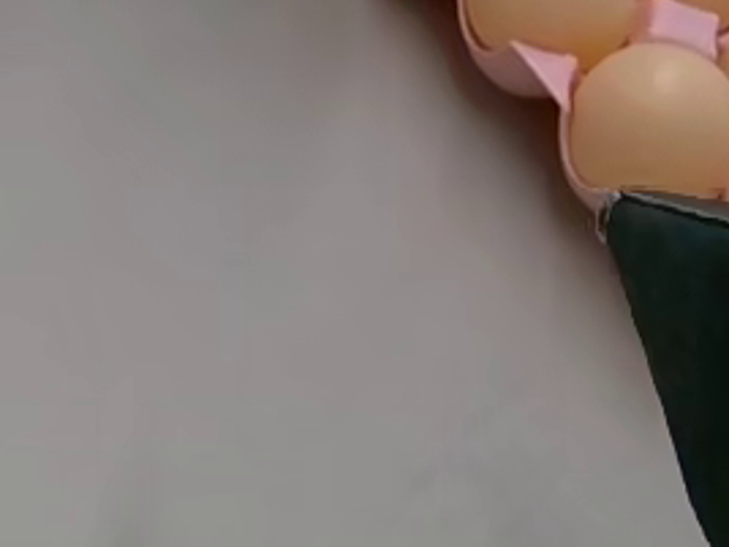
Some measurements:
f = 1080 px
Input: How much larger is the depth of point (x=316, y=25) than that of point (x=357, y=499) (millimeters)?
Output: 76
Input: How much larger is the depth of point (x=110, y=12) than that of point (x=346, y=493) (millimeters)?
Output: 58
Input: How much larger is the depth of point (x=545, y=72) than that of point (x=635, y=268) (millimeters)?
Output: 155
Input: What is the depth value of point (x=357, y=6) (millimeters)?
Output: 303
